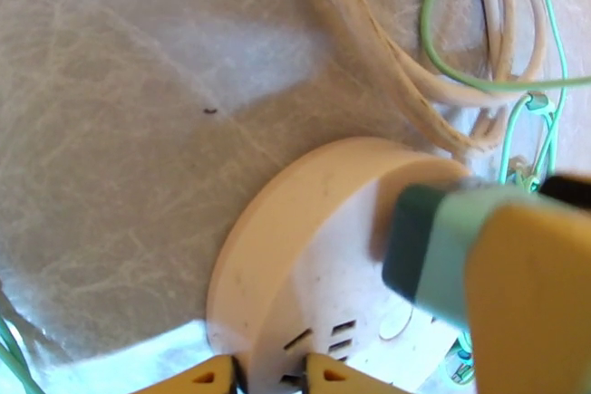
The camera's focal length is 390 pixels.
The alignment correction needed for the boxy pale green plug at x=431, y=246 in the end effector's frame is 3.1 centimeters to the right and 4.0 centimeters up.
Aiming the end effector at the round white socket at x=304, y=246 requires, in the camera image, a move up.
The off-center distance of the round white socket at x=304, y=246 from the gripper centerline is 0.6 centimeters to the right.
